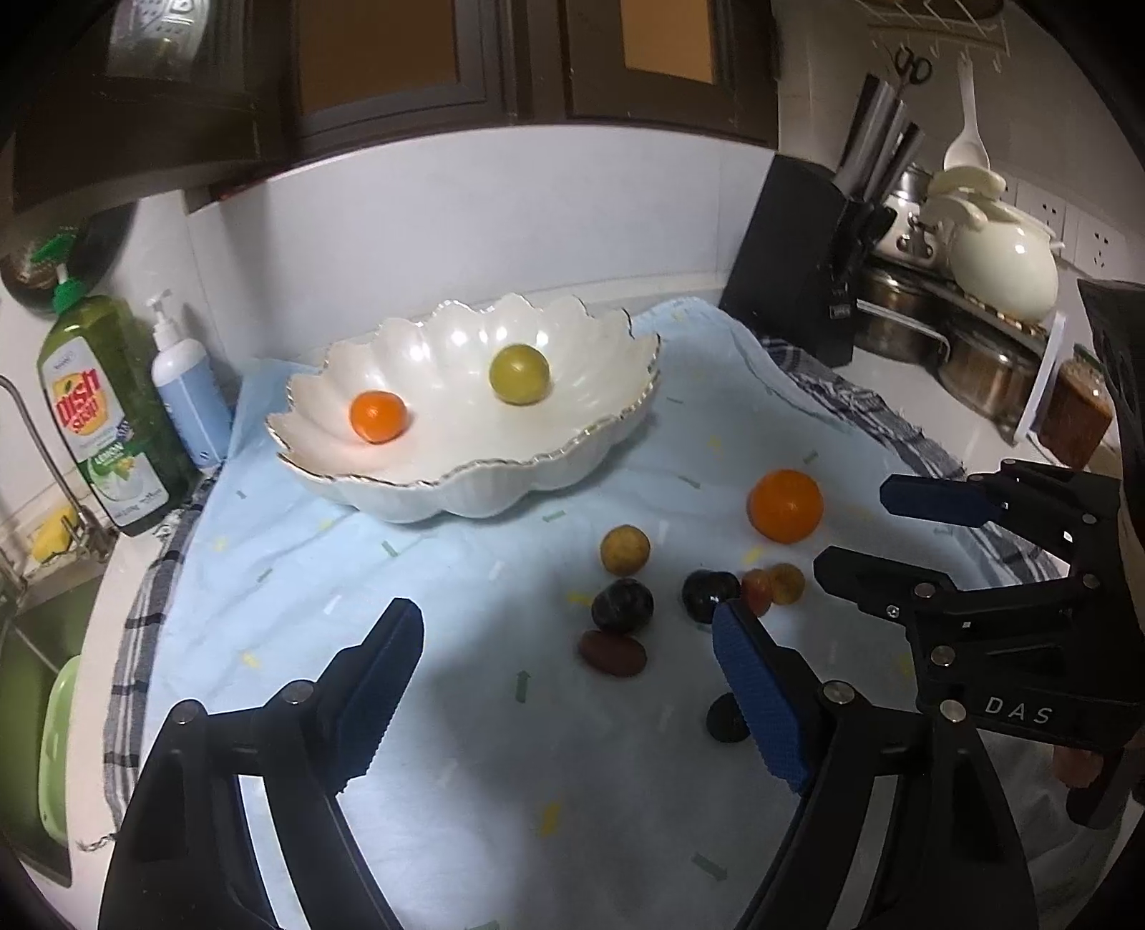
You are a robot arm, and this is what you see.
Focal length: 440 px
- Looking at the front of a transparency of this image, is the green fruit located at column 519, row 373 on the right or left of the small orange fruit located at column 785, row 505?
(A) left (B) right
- A
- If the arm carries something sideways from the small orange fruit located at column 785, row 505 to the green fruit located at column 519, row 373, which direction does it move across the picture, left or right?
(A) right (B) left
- B
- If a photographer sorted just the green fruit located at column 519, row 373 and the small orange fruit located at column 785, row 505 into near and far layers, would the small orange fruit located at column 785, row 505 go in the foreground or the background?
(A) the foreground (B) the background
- A
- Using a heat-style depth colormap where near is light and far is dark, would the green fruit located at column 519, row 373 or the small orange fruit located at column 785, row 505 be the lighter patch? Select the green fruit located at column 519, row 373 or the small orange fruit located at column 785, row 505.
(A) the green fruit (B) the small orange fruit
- B
